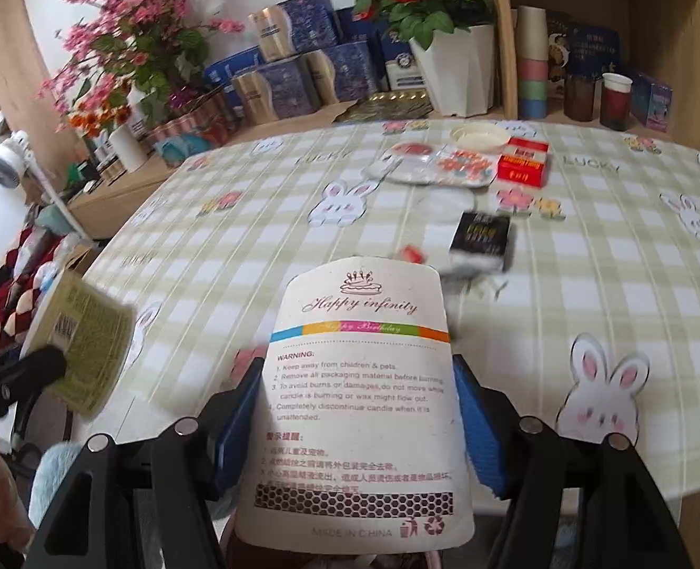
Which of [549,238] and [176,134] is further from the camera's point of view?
[176,134]

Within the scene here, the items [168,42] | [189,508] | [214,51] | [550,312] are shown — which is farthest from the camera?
[214,51]

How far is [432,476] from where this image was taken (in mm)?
79

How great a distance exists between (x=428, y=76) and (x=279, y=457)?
2.107 ft

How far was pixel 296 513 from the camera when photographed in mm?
71

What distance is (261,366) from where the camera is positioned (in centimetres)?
11.2

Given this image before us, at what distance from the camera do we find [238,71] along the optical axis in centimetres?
81.2

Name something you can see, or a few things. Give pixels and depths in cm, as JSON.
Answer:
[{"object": "white candle package card", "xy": [358, 408], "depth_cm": 9.2}]

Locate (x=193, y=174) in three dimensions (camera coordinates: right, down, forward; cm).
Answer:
(-34.6, -24.0, 62.5)

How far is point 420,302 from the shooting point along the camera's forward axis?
128 millimetres

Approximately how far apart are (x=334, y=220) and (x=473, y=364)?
0.228 metres

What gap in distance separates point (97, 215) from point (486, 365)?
1.658 m

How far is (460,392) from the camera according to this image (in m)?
0.099

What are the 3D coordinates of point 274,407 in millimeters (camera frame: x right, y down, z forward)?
(-24, 39, 96)

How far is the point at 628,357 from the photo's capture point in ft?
0.576

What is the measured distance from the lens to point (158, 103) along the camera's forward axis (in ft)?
2.902

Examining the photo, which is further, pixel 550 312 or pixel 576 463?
pixel 550 312

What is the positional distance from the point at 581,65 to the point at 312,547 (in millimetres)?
954
